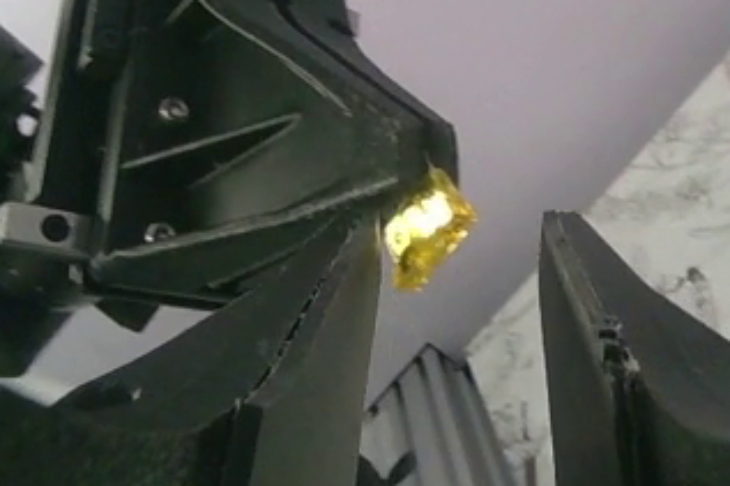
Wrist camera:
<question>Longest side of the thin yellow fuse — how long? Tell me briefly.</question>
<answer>That's around 1.7 centimetres.</answer>
